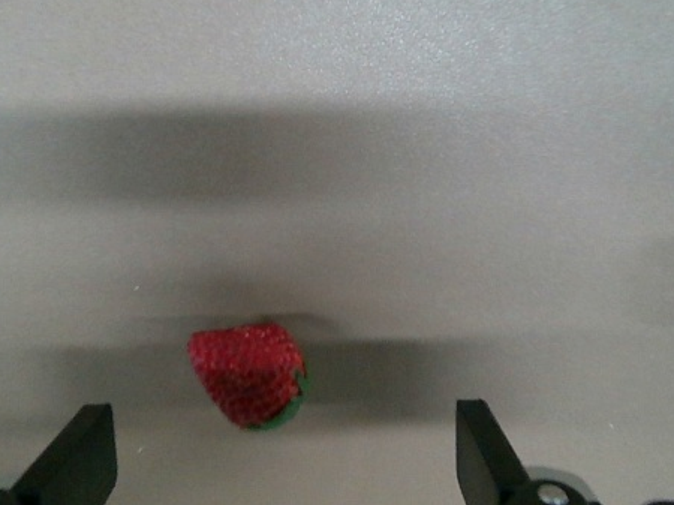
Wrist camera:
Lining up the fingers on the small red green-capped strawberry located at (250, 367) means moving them 1.2 cm left and 0.6 cm up.
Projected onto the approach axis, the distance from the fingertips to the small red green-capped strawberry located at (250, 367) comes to 1.5 cm.
